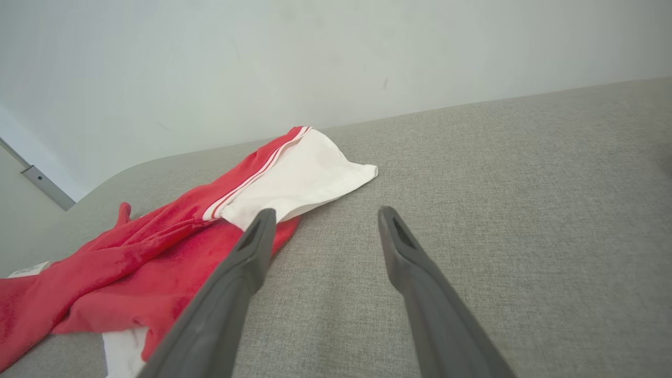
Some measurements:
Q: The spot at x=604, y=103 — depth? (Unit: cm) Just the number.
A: 23.8
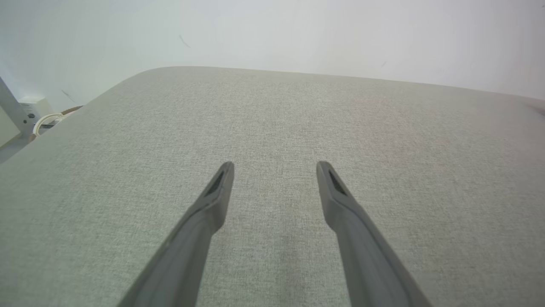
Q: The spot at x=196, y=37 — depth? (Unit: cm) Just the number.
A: 54.7
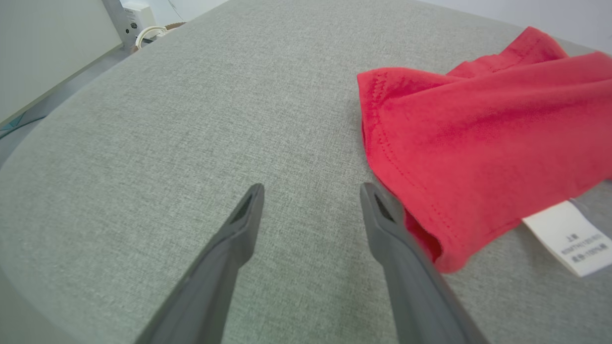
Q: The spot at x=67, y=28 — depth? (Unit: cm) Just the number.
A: 53.5
